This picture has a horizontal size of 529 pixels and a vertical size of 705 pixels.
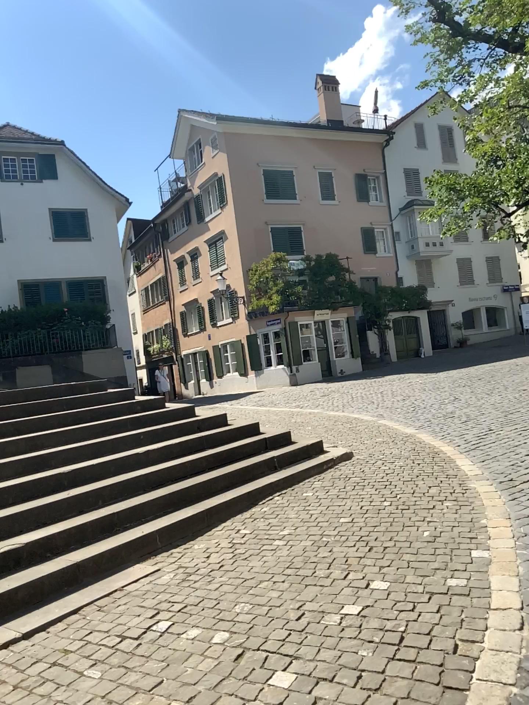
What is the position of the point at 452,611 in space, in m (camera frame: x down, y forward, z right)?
(1.27, 2.85, 0.90)

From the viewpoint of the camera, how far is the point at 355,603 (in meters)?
3.05

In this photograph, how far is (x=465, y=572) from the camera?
3.26 metres

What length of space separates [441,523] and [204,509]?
1941 mm

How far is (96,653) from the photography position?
9.41 ft

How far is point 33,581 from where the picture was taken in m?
3.69

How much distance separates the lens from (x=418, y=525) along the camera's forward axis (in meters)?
4.16

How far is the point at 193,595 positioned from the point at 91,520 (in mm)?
1440

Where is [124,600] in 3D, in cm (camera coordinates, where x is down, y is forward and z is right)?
(147, 345, -83)

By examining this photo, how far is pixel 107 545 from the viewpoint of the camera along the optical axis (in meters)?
4.26

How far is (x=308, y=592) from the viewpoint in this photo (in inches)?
128

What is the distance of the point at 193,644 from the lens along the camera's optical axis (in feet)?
9.26

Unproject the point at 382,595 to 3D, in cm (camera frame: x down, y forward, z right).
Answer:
(130, 312, 62)

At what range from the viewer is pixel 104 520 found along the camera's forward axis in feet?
15.0
